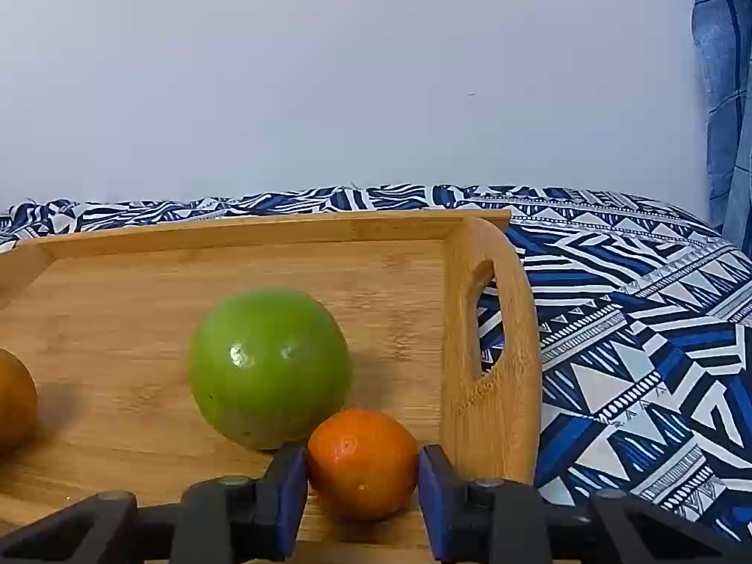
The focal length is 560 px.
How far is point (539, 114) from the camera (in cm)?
50.5
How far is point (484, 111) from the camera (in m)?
0.511
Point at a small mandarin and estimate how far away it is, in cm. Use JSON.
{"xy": [362, 461], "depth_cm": 13.9}
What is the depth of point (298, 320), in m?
0.186
